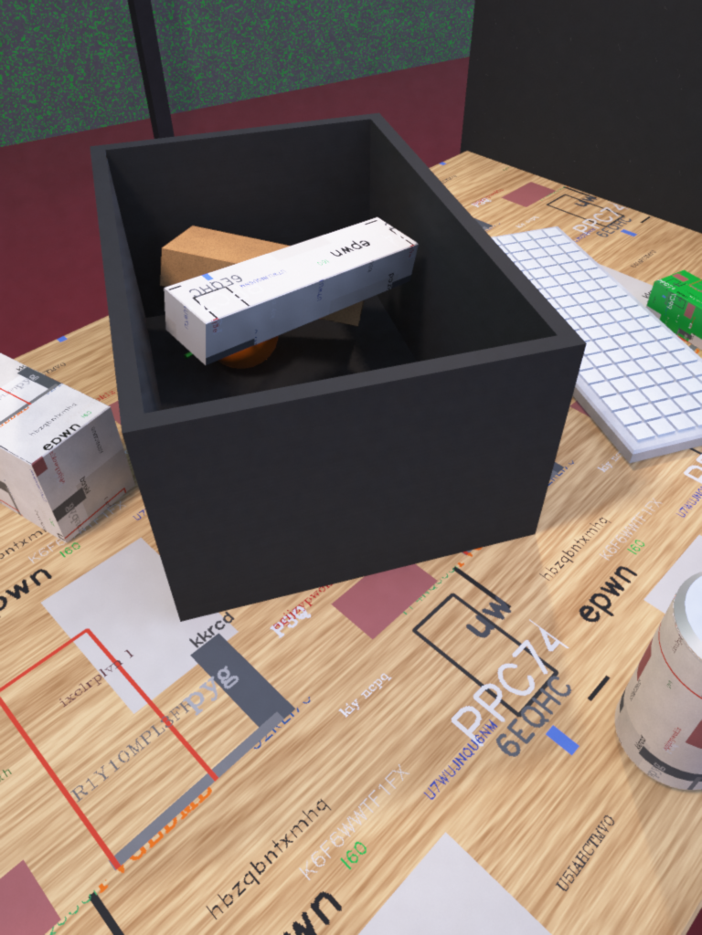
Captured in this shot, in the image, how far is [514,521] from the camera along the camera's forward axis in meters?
0.517

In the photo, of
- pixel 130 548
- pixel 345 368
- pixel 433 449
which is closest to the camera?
pixel 433 449

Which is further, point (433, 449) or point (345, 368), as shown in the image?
point (345, 368)

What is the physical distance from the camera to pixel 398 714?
438 mm

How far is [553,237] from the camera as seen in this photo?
818mm

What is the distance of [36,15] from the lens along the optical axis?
268.3cm

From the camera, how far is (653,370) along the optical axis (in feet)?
2.127

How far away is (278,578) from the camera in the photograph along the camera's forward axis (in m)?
0.483

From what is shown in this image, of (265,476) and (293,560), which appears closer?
(265,476)

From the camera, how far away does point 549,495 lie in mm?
563

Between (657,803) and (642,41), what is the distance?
77.8cm

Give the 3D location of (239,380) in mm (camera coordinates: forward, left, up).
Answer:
(662, 102, 79)

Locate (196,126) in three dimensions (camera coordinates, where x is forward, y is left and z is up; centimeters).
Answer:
(303.3, 64.5, 142.2)

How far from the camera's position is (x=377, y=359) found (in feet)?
2.241

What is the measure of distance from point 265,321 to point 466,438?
6.71 inches

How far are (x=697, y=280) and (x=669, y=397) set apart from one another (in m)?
0.165

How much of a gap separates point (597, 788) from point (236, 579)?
0.246 metres
